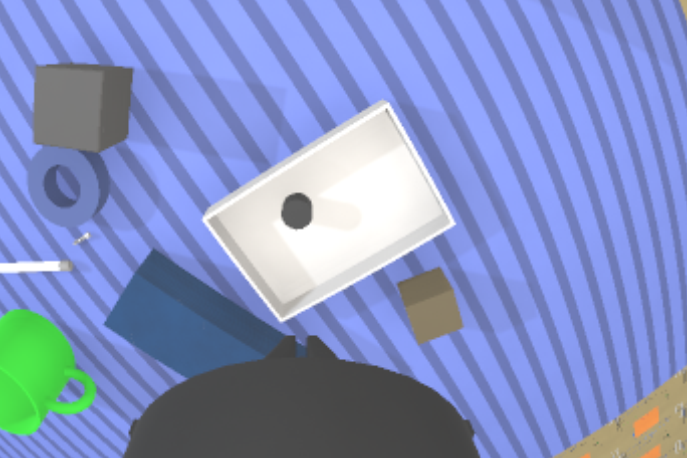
How far is the cube near (81,105) in front of your fingers, counting only the direction they point?
Answer: 11.5 centimetres more.
Distance of the mug from the gripper fingertips?
Answer: Roughly 27.4 centimetres.
How far am I from the pencil, measured at the fingertips?
Answer: Around 27.7 centimetres to the pencil.
the cube near (430,306) less than 8 centimetres from the end effector fingertips
(yes/no)
Answer: no
